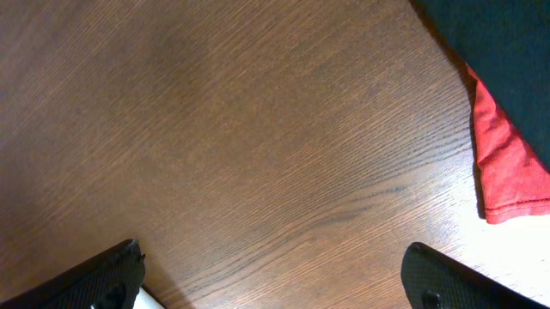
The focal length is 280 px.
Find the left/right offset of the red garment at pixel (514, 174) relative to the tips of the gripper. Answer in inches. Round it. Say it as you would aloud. right by eight inches
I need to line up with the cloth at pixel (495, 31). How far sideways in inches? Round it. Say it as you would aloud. right by six inches
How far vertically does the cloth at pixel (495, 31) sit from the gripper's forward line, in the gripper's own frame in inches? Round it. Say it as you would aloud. up by three inches
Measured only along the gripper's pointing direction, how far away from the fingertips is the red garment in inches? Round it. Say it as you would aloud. five inches
